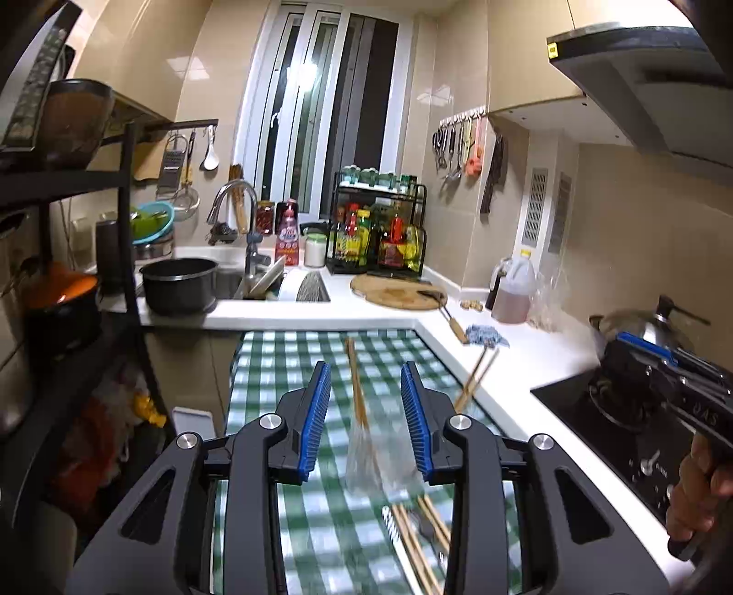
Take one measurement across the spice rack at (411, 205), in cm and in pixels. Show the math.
Actual size: about 40.6 cm
Edge pixels: (328, 222), (422, 228)
Apparent size = sqrt((422 - 328)^2 + (228 - 222)^2) = 94 px
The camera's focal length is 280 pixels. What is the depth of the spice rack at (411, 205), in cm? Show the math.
Depth = focal length * actual size / apparent size = 280 * 40.6 / 94 = 120.9 cm
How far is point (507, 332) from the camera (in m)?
0.792
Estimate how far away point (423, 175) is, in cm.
121.5
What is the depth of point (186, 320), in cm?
63.1
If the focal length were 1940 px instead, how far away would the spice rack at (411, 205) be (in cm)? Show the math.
Depth = focal length * actual size / apparent size = 1940 * 40.6 / 94 = 837.9 cm
